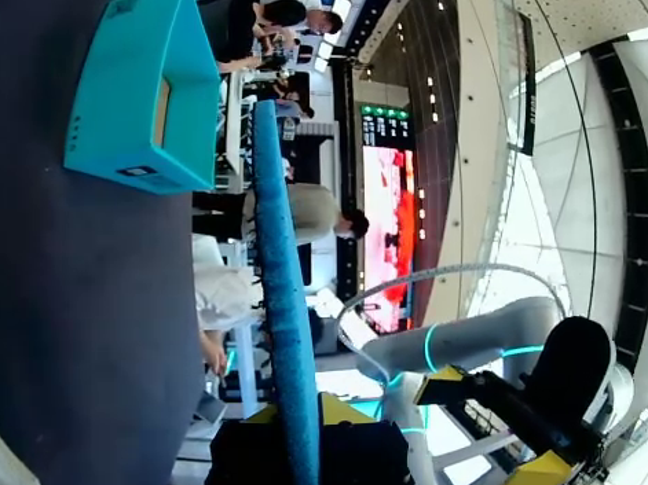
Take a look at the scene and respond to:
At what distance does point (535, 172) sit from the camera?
13.176ft

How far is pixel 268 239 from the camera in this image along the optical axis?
66 millimetres

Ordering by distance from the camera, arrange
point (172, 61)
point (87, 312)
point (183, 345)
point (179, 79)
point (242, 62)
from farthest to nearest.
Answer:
point (242, 62)
point (183, 345)
point (179, 79)
point (172, 61)
point (87, 312)

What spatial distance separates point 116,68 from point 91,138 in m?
0.101

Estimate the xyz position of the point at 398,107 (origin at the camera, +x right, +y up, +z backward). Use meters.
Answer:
(1.948, 3.592, -6.928)

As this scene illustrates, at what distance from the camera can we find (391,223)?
6857 millimetres

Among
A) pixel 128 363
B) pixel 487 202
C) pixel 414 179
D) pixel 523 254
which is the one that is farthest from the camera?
pixel 414 179

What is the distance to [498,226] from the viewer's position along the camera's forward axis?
4.813 metres

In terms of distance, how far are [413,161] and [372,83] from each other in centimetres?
244.4

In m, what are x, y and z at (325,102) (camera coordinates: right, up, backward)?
(0.066, 3.771, -7.154)

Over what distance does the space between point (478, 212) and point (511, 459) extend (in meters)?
4.383

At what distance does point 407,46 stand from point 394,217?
4851 mm

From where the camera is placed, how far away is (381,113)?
22.687 ft

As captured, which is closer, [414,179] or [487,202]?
[487,202]

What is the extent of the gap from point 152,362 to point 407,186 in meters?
6.980

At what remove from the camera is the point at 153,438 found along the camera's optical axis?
16.51 inches

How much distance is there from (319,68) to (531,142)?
575.8cm

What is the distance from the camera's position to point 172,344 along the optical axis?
0.646 metres

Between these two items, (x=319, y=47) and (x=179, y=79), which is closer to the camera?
(x=179, y=79)

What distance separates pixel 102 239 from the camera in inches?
14.27

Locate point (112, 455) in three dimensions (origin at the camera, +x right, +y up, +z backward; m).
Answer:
(-0.329, -0.315, -0.265)

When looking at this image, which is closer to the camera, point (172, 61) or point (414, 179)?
point (172, 61)

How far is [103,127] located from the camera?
0.852 ft
